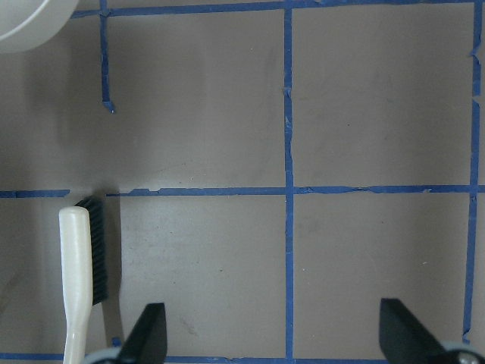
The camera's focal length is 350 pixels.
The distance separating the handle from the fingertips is 354mm.
